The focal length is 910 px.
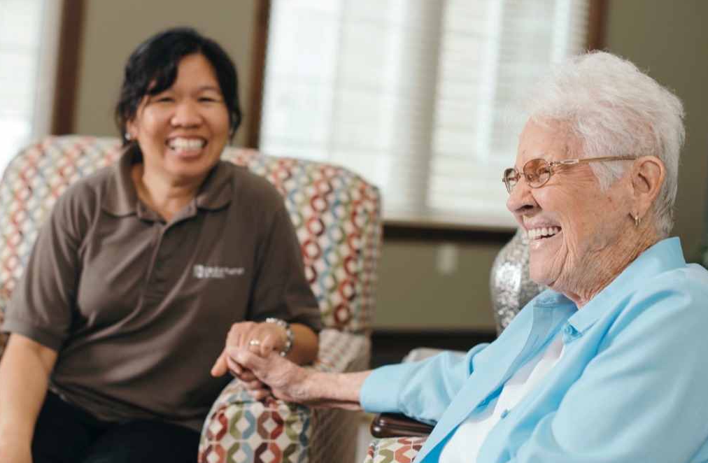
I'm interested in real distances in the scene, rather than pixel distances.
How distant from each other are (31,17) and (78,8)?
0.18 meters

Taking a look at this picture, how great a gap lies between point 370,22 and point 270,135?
2.35 feet

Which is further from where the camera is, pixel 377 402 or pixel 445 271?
pixel 445 271

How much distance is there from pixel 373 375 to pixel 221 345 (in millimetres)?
406

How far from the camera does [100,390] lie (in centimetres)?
172

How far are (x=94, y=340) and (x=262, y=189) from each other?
17.4 inches

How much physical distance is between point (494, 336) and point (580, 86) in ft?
11.7

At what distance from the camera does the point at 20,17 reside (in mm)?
3487

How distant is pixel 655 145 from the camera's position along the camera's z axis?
3.56 ft

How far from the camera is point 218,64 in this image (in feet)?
6.03

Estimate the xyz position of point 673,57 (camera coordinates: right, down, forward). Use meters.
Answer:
(1.72, -0.94, 4.86)

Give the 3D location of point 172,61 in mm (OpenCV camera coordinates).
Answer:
(-355, -332, 1779)

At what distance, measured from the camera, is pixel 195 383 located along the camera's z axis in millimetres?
1699

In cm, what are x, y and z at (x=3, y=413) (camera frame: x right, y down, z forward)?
(-60, 31, 157)

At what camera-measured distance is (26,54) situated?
351 cm

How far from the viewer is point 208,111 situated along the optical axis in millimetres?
1811

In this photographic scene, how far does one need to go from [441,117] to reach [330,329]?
8.30ft

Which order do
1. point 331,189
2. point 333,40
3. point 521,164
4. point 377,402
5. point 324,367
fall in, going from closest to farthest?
point 521,164
point 377,402
point 324,367
point 331,189
point 333,40

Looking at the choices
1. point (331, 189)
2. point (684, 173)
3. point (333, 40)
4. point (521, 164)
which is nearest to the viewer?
point (521, 164)

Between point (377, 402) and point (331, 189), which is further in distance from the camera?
point (331, 189)

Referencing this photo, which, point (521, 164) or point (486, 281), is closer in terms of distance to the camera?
point (521, 164)

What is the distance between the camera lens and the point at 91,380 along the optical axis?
5.66 ft

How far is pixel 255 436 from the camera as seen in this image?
1.47 m
